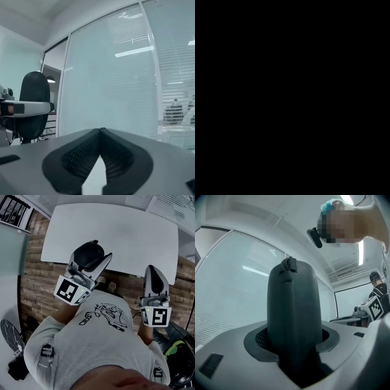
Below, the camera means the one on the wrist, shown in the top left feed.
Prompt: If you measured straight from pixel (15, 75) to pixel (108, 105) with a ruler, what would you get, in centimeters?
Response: 175.4cm

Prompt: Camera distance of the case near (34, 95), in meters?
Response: 0.187m

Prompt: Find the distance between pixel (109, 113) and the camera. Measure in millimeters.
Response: 784mm

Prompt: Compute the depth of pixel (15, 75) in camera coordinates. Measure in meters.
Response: 1.329m

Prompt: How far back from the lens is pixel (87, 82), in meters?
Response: 0.943m

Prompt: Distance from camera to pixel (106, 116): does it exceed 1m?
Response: Nope

